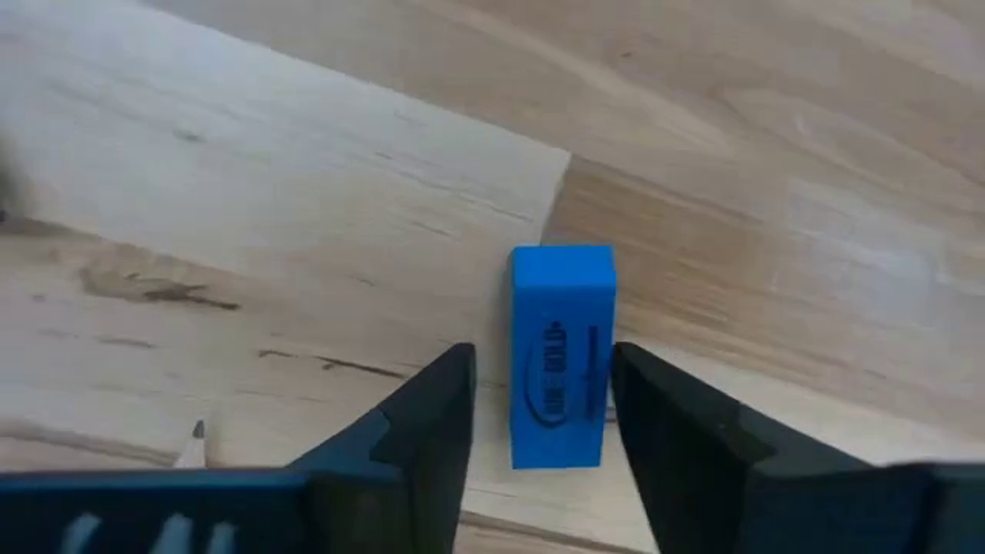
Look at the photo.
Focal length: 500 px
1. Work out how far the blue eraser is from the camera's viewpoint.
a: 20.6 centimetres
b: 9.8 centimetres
b: 9.8 centimetres
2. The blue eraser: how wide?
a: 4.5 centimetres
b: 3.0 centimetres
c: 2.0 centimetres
c: 2.0 centimetres
